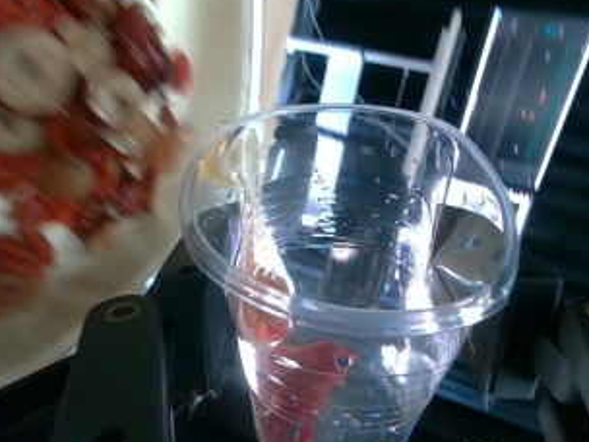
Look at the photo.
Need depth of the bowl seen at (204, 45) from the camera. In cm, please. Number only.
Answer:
15.1
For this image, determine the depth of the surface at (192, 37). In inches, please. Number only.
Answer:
5.9
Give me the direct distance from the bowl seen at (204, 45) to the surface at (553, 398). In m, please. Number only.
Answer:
0.145
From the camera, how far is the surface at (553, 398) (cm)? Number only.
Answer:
7.0
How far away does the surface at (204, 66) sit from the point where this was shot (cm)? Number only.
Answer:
15.5
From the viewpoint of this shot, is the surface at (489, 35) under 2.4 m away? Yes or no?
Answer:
Yes
